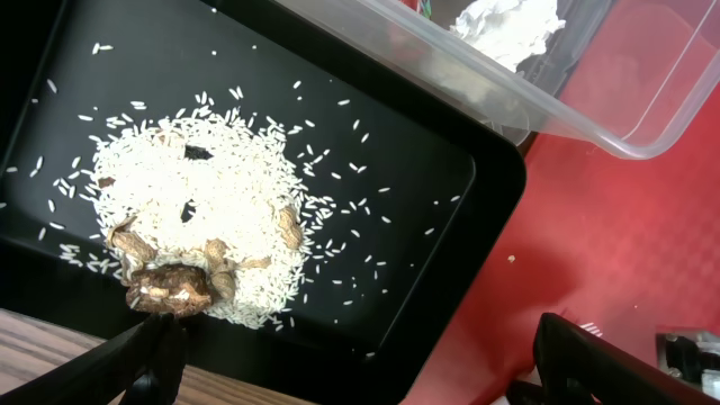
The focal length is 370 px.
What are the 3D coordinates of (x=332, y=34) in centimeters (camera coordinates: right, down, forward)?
(-1.3, -8.0, 17.2)

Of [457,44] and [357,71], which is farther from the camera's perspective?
[357,71]

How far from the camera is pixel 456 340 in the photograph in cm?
26.9

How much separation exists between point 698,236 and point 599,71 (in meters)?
0.183

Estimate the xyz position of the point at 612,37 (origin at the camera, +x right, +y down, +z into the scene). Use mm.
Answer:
(150, -99, 215)

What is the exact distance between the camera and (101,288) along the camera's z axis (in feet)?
0.685

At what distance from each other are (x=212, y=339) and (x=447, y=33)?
204 millimetres

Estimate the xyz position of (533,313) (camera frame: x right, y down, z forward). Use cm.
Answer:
(13.2, 8.3, 27.6)

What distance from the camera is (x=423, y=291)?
24.5 centimetres

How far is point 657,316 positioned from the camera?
30.1 centimetres

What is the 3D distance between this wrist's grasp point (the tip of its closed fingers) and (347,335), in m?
0.168

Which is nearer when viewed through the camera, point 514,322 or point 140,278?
point 140,278

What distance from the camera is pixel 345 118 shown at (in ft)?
0.716

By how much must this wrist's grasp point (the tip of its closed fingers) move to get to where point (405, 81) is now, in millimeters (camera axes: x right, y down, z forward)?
(23, -95, 86)

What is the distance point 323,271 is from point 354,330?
5.0 centimetres

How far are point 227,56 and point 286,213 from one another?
0.305 feet

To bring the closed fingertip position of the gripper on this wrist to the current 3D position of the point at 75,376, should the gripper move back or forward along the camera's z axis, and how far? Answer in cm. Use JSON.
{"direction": "back", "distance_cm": 3.3}

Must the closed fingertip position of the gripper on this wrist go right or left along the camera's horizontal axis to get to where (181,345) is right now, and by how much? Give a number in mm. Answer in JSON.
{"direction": "left", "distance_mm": 46}

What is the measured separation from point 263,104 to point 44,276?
0.151 m

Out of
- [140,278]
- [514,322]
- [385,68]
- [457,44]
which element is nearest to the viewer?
[457,44]

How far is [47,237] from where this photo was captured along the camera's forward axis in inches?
8.02

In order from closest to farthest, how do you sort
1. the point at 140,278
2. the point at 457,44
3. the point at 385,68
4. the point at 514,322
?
the point at 457,44, the point at 385,68, the point at 140,278, the point at 514,322

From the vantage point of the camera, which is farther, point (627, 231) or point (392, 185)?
point (627, 231)

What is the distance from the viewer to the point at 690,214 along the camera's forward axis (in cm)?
28.3

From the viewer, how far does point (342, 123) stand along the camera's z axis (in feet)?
0.718

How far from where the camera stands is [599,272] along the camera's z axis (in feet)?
0.916

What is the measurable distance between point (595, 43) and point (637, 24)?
3.1cm
